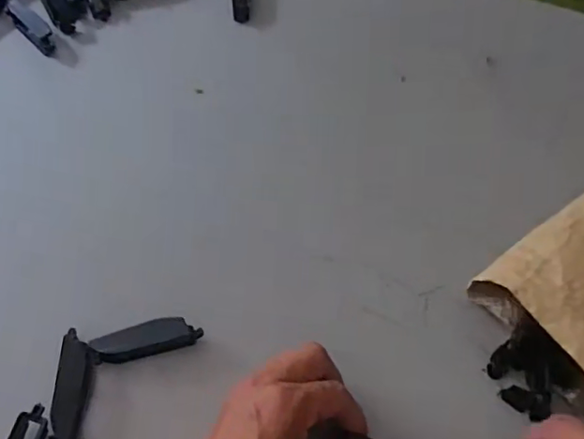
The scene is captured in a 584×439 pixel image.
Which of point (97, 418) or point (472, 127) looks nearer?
point (97, 418)

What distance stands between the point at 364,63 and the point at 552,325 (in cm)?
28.3

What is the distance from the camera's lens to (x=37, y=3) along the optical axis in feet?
1.661

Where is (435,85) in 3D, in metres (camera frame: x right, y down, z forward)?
(0.127, -0.121, 0.526)

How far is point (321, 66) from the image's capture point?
517 millimetres

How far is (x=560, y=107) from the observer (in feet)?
1.734

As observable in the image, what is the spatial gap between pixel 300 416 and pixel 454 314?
161 mm

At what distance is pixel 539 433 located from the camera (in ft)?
1.049

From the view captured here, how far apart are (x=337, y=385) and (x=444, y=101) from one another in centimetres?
30.7

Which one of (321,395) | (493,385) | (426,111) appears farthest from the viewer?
(426,111)

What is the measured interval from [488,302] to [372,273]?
81mm

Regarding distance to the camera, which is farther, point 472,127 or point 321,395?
point 472,127

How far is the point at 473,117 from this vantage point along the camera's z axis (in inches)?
20.36

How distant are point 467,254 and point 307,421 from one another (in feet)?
0.678

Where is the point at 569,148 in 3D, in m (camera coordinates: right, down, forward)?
(0.231, -0.058, 0.500)

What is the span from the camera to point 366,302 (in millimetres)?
407

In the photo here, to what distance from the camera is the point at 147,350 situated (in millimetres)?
348

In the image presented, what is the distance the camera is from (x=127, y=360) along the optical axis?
34.6 centimetres

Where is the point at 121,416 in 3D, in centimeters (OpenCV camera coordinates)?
(-11.3, 13.0, 33.4)

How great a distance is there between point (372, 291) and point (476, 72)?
25.2 cm

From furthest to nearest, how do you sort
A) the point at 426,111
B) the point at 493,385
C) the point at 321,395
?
1. the point at 426,111
2. the point at 493,385
3. the point at 321,395

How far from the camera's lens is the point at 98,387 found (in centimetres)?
33.2
